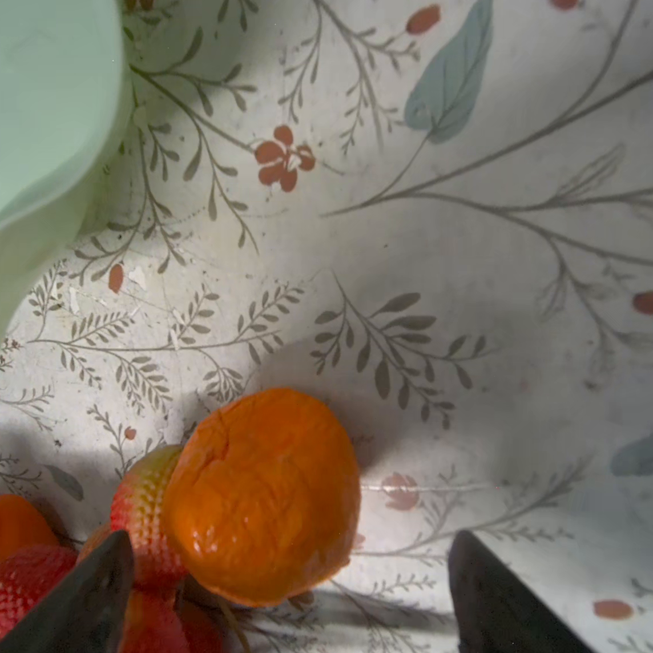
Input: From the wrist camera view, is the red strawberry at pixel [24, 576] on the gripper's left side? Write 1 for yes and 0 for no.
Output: 1
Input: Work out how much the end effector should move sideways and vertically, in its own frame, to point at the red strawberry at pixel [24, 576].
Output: left 9.1 cm / down 4.3 cm
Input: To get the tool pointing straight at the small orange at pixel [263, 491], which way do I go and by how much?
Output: left 0.6 cm / up 1.6 cm
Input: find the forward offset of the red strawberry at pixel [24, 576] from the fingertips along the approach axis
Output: 2.2 cm
